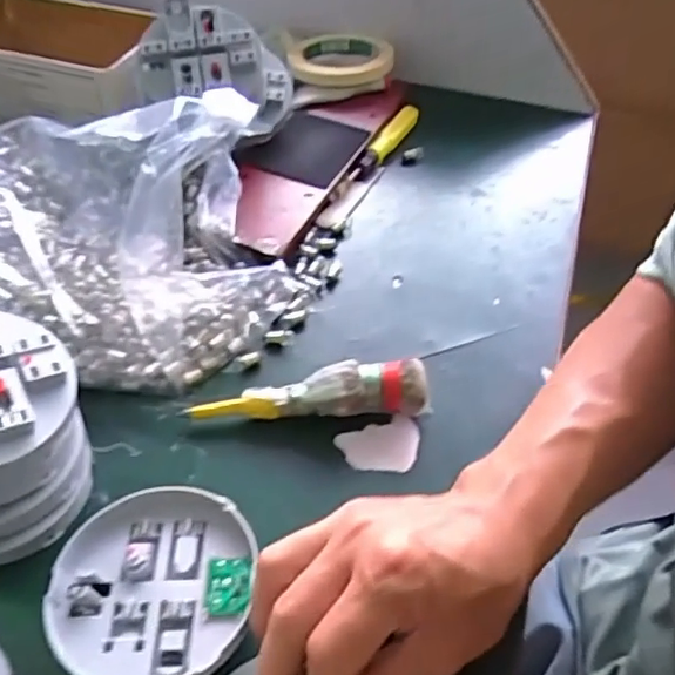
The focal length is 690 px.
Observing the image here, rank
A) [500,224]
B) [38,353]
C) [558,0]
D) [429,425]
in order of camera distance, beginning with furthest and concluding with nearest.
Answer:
[558,0] > [500,224] > [429,425] > [38,353]

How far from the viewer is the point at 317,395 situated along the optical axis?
1.413 feet

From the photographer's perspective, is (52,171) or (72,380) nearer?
(72,380)

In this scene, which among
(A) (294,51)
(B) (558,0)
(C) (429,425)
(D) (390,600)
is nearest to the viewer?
(D) (390,600)

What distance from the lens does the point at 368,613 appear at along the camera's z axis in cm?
28.2

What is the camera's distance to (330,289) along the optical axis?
0.527m

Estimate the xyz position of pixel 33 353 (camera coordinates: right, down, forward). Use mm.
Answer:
(-164, 9, 361)

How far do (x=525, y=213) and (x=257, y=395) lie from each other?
12.47 inches

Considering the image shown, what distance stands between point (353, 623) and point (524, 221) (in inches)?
16.60

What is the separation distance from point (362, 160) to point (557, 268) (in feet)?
0.639

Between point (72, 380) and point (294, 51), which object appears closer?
point (72, 380)

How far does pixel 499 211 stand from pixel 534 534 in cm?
35.8

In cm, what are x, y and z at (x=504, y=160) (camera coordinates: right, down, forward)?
(16.1, -17.2, 67.2)

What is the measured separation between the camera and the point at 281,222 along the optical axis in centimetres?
55.5

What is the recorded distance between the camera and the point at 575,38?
5.163 ft

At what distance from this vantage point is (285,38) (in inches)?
28.53

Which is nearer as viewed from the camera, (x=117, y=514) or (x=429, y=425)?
(x=117, y=514)

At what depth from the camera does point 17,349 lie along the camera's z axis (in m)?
0.360

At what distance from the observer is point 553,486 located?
0.343 metres

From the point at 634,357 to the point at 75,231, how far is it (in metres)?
0.405

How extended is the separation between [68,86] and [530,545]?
51.3 centimetres

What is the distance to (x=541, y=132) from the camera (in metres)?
0.708

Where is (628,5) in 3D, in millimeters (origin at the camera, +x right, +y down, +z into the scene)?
(636, -729, 1534)
